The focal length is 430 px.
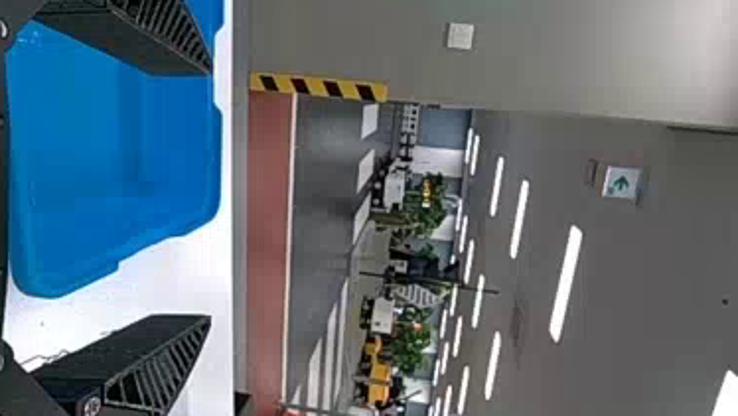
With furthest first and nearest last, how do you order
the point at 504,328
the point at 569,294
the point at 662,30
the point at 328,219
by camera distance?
1. the point at 504,328
2. the point at 328,219
3. the point at 569,294
4. the point at 662,30

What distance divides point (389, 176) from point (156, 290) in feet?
30.068

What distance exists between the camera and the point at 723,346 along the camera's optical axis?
225.8 centimetres

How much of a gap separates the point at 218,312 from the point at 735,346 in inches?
103.57

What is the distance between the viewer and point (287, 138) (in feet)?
11.106

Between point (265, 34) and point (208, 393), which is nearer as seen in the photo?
point (208, 393)

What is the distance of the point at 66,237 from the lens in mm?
320

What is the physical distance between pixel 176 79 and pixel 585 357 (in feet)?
14.480

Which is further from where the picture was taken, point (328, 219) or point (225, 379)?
point (328, 219)

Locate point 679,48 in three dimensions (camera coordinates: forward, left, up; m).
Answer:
(2.084, -1.544, 0.796)

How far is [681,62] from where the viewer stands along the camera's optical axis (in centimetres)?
209.8

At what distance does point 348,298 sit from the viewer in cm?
735.4

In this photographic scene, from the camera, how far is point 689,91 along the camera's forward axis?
212.4 cm

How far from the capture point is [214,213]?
0.462 m

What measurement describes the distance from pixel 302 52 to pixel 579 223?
3425 mm

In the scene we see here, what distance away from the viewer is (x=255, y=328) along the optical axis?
10.159 feet

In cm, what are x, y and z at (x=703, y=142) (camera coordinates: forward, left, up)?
(254.9, -201.7, 39.4)

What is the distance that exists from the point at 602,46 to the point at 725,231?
1.220 meters

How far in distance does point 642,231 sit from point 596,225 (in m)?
0.822

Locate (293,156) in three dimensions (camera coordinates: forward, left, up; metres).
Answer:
(3.504, 0.625, 0.424)

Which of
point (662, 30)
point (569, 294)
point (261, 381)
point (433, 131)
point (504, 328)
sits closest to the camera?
point (662, 30)

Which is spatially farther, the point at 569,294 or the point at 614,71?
the point at 569,294

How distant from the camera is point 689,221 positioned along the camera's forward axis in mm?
2610
